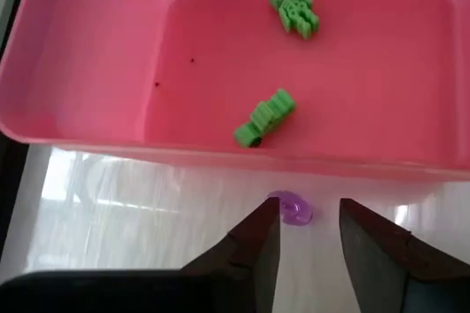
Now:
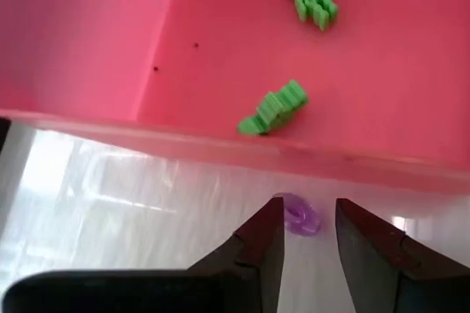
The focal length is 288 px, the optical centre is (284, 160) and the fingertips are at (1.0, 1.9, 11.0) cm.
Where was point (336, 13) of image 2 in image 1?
[317, 24]
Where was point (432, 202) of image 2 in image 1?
[411, 188]
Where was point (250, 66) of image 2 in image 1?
[242, 76]
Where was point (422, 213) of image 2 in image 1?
[403, 198]
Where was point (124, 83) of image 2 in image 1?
[130, 101]
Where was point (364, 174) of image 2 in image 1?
[348, 170]
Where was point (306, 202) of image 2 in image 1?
[301, 197]
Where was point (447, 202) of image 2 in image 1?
[424, 188]
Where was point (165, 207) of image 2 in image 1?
[175, 208]
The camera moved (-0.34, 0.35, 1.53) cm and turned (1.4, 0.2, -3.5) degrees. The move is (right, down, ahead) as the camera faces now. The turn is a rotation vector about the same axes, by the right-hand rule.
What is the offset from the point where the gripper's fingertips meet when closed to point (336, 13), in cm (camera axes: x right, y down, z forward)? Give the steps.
Match in image 1: (317, 24)
Lens distortion: small
Corrected for the turn = (317, 24) rotated by (-1.4, -0.2, 3.5) degrees = (324, 35)
Disparity in y = 35 - 13 = 22 px
Pixels from centre = 35 - 160 = -125 px
Depth = (focal length * move down - pixels from centre * move ahead) / disparity = (288 * 0.35 - (-125) * 1.53) / 22 = (100.8 - (-191.25)) / 22 = 292.05 / 22 = 13.3 cm
Right of the camera = (x - centre x) * depth / focal length = (336 - 284) * 13.3 / 288 = 2.4 cm
Down from the camera = (y - centre y) * depth / focal length = (13 - 160) * 13.3 / 288 = -6.8 cm
From the fingertips = (right, down, depth) - fingertips = (2.4, -6.8, 13.3) - (1.0, 1.9, 11.0) = (1.4, -8.7, 2.3) cm
Between the fingers? no
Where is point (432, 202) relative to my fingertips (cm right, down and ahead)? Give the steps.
Match in image 1: (411, 188)
Lens distortion: small
Corrected for the turn = (411, 188) rotated by (-1.4, -0.2, 3.5) degrees = (408, 203)
Disparity in x = 408 - 432 = -24 px
Pixels from centre = 408 - 284 = 124 px
Depth = (focal length * move right - pixels from centre * move ahead) / disparity = (288 * (-0.34) - 124 * 1.53) / (-24) = (-97.92 - 189.72) / (-24) = -287.64 / (-24) = 12.0 cm
Right of the camera = (x - centre x) * depth / focal length = (432 - 284) * 12.0 / 288 = 6.2 cm
Down from the camera = (y - centre y) * depth / focal length = (202 - 160) * 12.0 / 288 = 1.8 cm
From the fingertips = (right, down, depth) - fingertips = (6.2, 1.8, 12.0) - (1.0, 1.9, 11.0) = (5.2, -0.1, 1.0) cm
Between the fingers? no
